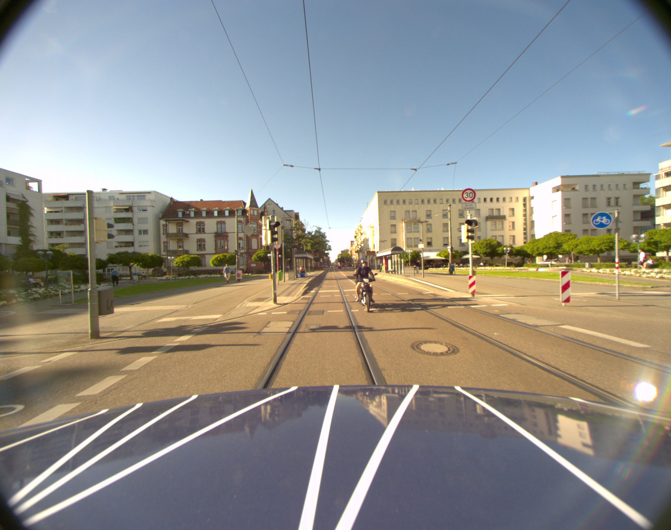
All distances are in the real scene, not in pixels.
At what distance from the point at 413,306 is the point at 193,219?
60.5 metres

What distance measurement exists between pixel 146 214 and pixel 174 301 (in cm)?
5813

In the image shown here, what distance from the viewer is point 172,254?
5353 centimetres

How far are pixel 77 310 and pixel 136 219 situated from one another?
194 ft

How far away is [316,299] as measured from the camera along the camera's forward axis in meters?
11.6

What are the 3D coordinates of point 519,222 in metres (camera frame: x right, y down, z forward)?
(43.56, -10.71, 56.08)

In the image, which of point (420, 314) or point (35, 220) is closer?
point (420, 314)

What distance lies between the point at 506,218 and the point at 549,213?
304 inches

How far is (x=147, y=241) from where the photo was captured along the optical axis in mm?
55572

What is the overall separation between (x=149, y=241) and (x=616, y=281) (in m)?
74.3

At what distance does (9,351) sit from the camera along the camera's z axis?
5259mm

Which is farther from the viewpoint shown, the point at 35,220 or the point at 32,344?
the point at 35,220

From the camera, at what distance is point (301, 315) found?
26.2 feet

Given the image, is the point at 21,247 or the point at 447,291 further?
the point at 21,247

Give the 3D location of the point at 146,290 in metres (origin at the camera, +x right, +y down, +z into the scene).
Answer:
(-14.44, 1.74, 17.86)

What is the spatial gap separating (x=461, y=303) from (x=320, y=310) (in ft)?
18.5

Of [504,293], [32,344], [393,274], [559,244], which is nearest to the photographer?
[32,344]

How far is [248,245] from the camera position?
5584cm

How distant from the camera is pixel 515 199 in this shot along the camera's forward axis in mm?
55984

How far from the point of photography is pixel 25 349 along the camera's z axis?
5.40 meters

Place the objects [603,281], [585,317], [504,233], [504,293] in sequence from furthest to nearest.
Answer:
[504,233] > [603,281] > [504,293] > [585,317]

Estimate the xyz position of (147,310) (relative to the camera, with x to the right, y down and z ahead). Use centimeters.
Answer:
(-794, 181, 990)

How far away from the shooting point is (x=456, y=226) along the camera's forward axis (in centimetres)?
5590
